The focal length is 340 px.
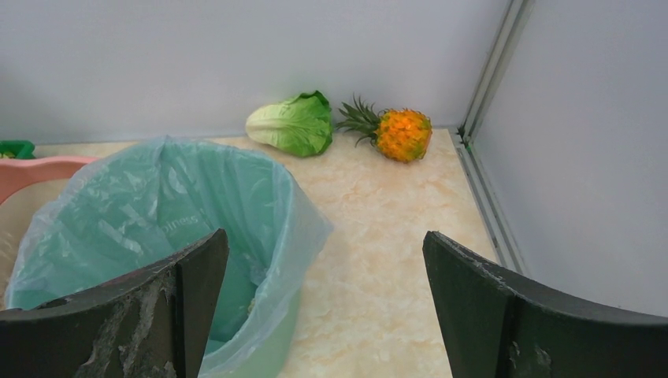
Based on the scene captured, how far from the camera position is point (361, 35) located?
61.4cm

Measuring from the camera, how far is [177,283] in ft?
0.32

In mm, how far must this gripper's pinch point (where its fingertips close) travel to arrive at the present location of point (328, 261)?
428

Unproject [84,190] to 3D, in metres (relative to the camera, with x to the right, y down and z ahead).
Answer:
(-0.242, 0.000, 0.328)

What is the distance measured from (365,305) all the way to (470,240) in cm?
22.0

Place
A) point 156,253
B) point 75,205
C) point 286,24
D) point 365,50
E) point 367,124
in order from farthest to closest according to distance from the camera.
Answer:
point 367,124, point 365,50, point 286,24, point 156,253, point 75,205

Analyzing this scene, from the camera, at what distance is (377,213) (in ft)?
2.05

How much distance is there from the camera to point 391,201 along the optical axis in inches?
25.25

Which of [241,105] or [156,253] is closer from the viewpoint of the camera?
[156,253]

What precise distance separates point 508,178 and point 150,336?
695 millimetres

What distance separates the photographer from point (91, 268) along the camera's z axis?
31.6 centimetres

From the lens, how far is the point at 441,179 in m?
0.68

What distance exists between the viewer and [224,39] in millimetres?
602

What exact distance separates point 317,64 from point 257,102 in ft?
0.50

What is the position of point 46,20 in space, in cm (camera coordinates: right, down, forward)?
(-47.6, -28.3, 55.7)

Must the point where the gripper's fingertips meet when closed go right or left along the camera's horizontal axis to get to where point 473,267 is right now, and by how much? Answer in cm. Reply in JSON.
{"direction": "right", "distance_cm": 4.5}

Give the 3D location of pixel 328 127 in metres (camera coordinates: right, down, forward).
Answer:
(-0.012, -0.129, 0.687)

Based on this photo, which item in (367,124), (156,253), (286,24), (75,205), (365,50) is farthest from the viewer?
(367,124)

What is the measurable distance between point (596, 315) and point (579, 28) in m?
0.56

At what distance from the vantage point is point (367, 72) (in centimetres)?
67.1

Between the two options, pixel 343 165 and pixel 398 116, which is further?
pixel 343 165

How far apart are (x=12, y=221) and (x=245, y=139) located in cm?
41.9

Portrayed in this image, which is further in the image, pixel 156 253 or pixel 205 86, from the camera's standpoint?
pixel 205 86

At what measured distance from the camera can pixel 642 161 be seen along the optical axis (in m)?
0.39

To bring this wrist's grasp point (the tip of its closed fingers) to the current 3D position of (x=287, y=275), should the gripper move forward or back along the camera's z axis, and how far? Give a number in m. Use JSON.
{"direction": "forward", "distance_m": 0.135}

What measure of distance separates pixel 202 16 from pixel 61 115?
0.40 metres

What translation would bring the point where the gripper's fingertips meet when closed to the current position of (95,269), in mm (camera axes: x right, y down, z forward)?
(-223, 54, 172)
